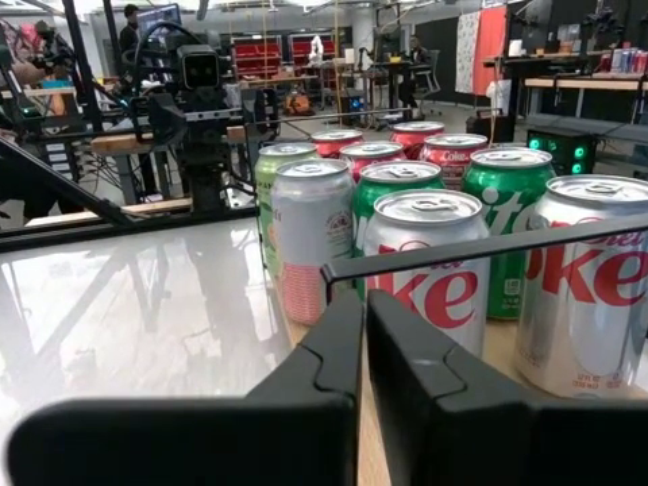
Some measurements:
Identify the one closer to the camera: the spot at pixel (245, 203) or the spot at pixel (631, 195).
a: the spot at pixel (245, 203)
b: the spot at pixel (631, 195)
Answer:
b
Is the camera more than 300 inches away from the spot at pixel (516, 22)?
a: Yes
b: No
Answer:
b
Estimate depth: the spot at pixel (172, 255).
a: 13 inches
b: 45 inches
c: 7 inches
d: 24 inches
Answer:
d
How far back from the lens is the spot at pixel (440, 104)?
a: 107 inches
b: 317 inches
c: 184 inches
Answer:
c
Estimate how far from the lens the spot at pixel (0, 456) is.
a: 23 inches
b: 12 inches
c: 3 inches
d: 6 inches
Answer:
b
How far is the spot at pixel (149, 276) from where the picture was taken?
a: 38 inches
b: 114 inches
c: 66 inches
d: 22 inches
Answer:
d
